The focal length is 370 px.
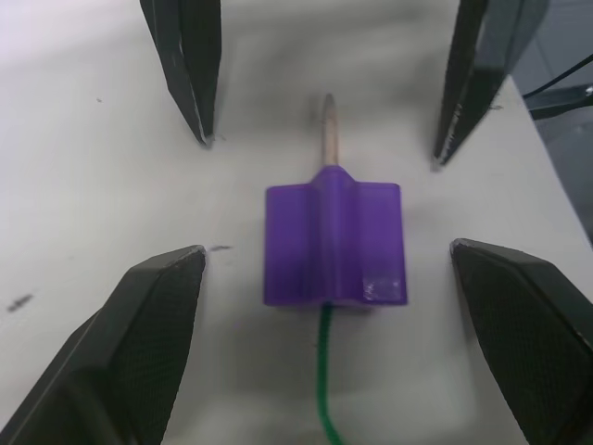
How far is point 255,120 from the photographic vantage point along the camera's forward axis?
118 millimetres

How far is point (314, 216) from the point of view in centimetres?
8.4

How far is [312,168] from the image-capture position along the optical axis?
110 mm

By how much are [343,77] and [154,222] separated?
0.076 m

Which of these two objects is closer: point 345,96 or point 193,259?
point 193,259

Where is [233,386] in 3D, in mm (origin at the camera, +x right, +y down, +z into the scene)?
(-16, 41, 90)

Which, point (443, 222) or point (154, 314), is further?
point (443, 222)

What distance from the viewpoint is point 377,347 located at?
0.092m

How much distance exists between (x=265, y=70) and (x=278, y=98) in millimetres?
13

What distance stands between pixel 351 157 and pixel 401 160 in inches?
0.59

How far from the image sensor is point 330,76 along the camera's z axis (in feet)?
0.399

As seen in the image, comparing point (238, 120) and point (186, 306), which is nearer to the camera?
point (186, 306)

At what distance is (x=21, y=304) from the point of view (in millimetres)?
104

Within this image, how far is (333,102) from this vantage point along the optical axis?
0.383 feet

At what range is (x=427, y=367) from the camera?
8.9 centimetres

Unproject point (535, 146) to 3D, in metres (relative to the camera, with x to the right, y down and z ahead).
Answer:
(0.072, -0.023, 0.108)

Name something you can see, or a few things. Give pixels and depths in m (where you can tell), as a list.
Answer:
- green lace (324,394)
- purple block (334,245): 0.077 m
